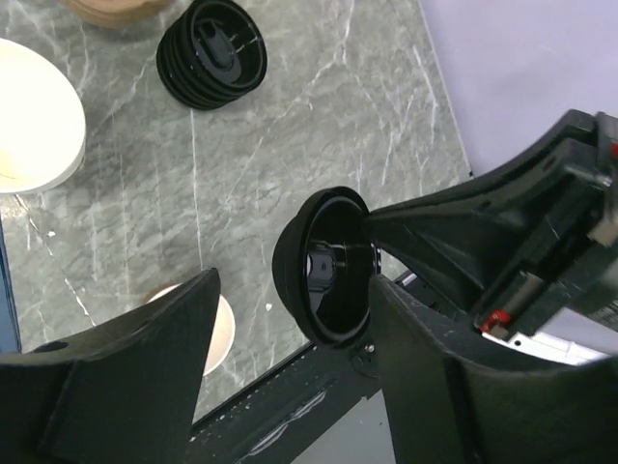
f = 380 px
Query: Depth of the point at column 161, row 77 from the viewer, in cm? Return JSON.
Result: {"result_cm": 38}
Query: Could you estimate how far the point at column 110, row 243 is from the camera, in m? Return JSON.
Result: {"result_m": 0.38}
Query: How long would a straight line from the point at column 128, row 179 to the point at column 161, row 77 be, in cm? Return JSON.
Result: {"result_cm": 11}
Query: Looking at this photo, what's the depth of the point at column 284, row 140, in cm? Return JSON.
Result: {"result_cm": 48}
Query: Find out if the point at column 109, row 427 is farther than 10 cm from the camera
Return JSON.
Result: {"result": false}
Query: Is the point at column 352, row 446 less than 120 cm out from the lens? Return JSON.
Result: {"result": true}
